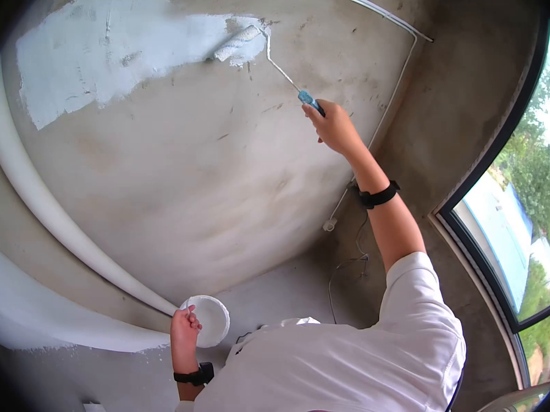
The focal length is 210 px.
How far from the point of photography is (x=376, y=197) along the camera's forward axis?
0.360 meters

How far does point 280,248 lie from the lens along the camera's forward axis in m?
1.319

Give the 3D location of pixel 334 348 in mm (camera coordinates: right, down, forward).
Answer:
(82, 202, 240)

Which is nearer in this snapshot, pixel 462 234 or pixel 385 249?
pixel 385 249

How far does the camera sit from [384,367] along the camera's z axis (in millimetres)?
167

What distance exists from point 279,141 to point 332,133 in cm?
29.7

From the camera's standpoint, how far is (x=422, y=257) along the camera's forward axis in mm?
312

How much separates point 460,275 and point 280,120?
1.063 meters

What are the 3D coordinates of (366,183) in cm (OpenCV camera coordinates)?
(16.4, -4.1, 35.5)

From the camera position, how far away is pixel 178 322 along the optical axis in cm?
40.2

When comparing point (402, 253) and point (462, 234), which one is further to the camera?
point (462, 234)

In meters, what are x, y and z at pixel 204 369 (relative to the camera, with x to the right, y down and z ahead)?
(-0.174, 0.390, 0.373)

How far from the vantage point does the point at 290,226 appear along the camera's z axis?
118.1cm

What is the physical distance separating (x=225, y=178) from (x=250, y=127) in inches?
7.45

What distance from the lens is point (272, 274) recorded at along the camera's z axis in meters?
1.541

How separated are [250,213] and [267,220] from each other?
147 mm

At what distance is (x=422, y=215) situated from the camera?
871 millimetres

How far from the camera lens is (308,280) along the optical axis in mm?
1614

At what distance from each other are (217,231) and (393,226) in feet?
2.329

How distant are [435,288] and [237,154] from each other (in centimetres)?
58.5
